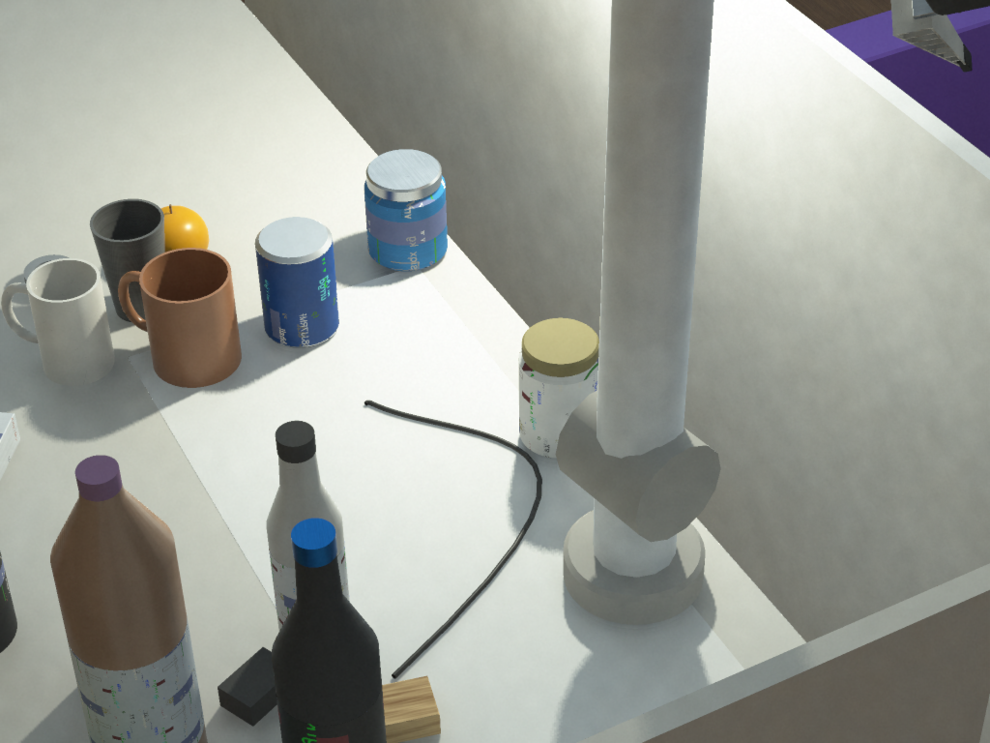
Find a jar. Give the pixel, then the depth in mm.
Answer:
(554, 379), 1790 mm

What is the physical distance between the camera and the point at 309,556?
1349mm

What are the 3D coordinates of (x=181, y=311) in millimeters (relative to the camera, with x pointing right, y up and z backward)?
(-291, 56, -1879)

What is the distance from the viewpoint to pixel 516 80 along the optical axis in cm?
242.7

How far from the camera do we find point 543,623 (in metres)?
1.698

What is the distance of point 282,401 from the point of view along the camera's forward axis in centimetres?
192.2

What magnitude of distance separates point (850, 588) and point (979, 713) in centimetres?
60.8

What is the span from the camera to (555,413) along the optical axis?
181.1 centimetres

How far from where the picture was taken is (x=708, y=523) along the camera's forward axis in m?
2.340

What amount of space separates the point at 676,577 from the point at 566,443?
15.2 centimetres

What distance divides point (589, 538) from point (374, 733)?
33.7 centimetres

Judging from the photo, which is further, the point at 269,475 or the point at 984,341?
the point at 269,475

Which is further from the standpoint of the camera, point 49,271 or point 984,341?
point 49,271

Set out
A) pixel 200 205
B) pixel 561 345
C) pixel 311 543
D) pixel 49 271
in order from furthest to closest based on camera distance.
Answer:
pixel 200 205, pixel 49 271, pixel 561 345, pixel 311 543

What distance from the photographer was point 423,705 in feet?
5.250

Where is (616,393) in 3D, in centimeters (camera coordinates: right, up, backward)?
(9.4, -1.7, -157.2)

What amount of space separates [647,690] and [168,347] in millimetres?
581

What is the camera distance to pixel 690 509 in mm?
1646

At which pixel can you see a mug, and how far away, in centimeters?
(190, 327), 189.2 centimeters
